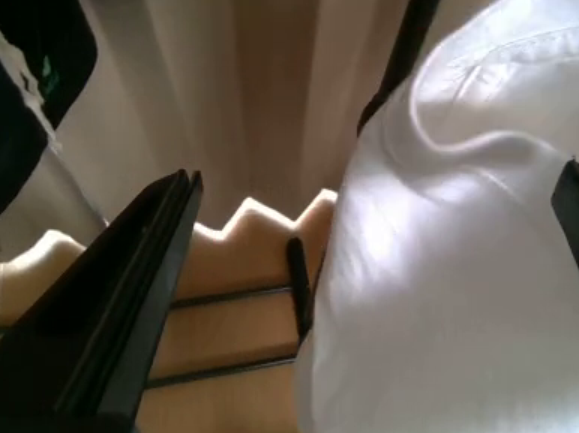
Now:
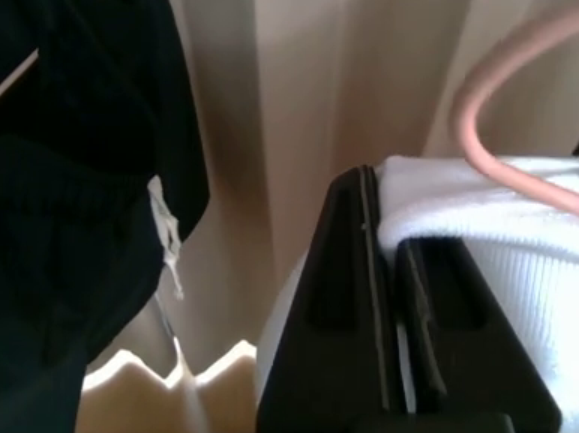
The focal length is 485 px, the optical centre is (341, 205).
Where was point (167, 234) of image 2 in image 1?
[18, 73]
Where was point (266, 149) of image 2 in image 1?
out of view
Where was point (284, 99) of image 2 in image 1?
out of view
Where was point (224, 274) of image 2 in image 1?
[135, 140]
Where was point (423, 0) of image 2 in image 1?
out of view
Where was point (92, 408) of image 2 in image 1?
[29, 289]
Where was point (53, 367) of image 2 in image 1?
out of view
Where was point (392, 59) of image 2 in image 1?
out of view
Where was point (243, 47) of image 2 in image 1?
out of view
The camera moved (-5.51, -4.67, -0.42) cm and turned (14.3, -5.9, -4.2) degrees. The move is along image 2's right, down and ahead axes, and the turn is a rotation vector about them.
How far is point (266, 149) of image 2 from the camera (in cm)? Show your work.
Match in image 1: out of view, so can't triangulate
Estimated depth ~ 59.6 cm
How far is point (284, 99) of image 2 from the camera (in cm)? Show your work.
Match in image 1: out of view, so can't triangulate
Estimated depth ~ 54.5 cm
